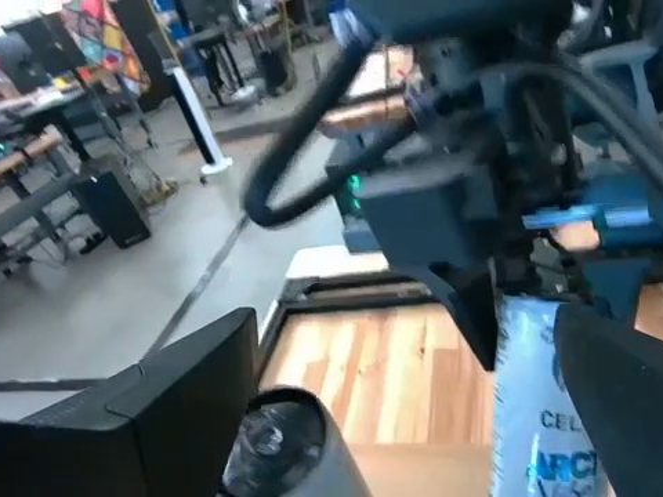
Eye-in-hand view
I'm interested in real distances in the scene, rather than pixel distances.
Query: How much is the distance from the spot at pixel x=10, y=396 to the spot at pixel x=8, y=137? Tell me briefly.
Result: I'd say 6.7 ft.
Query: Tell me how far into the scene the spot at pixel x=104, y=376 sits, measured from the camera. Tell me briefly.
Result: 7.4 ft from the camera.
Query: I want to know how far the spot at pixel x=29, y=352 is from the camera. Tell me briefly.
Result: About 8.7 ft.
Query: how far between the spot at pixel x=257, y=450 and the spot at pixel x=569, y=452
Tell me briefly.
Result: Looks like 0.5 ft.
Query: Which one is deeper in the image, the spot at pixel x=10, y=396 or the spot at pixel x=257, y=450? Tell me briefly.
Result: Probably the spot at pixel x=10, y=396.
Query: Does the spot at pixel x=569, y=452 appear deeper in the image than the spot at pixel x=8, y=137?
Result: no
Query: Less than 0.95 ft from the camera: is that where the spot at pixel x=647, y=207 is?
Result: yes
